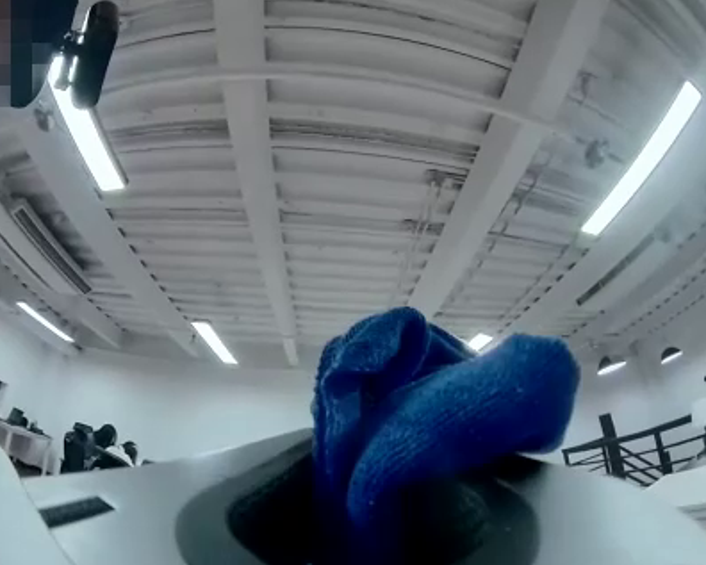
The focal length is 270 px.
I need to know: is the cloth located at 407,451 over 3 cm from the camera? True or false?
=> True.
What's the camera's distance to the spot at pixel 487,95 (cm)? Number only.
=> 136.9
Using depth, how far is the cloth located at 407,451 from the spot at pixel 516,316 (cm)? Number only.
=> 413.1
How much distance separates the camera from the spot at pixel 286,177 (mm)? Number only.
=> 1838
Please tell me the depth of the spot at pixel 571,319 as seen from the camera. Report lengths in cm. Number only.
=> 333.6
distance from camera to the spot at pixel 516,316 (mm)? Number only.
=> 3460
